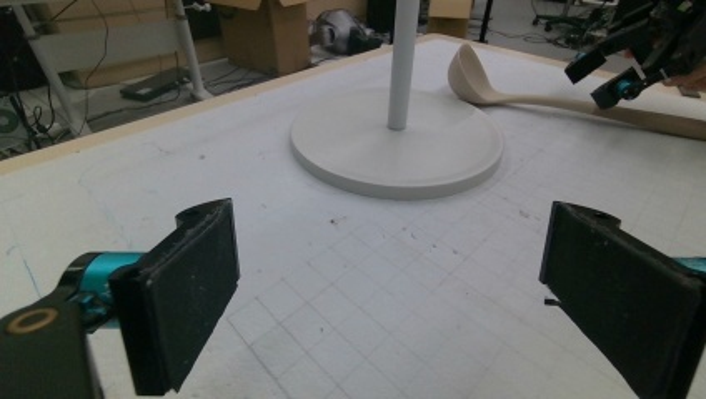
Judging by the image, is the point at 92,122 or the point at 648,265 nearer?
the point at 648,265

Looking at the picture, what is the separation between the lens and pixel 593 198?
0.295 m

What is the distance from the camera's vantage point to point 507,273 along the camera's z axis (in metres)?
0.232

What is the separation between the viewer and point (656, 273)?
61mm

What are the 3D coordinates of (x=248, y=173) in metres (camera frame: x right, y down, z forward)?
(-0.092, -0.023, 0.318)

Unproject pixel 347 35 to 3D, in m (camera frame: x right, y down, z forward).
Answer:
(-0.041, -1.099, 2.415)

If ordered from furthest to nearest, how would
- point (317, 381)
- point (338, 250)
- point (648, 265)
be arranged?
point (338, 250), point (317, 381), point (648, 265)

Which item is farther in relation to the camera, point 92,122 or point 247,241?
point 92,122

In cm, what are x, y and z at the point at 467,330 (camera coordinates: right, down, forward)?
(6.3, 7.3, 20.0)

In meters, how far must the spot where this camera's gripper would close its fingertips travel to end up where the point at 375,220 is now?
0.158

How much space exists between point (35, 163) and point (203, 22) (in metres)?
2.388

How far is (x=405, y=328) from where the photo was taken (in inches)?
7.89

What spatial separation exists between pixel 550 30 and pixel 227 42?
275.1 centimetres

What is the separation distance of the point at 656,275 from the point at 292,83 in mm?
477

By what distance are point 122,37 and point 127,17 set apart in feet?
0.752

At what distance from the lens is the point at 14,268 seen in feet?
0.758

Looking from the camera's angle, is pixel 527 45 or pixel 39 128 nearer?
pixel 39 128

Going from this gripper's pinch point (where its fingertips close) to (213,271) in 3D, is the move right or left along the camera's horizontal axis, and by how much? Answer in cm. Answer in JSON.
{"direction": "left", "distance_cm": 4.2}

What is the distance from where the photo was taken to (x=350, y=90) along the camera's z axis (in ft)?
1.546

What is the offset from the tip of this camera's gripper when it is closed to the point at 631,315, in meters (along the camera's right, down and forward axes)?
(0.042, 0.014, -0.047)

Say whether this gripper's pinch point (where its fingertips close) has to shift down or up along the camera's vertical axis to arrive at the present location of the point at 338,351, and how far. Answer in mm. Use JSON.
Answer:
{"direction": "down", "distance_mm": 73}

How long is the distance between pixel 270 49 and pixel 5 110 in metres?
1.261

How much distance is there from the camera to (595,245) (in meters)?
0.076

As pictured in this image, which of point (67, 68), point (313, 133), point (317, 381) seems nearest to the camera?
point (317, 381)

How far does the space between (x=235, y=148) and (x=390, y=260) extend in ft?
0.656

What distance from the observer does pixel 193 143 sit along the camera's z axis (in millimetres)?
359

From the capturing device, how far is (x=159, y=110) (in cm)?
182.3
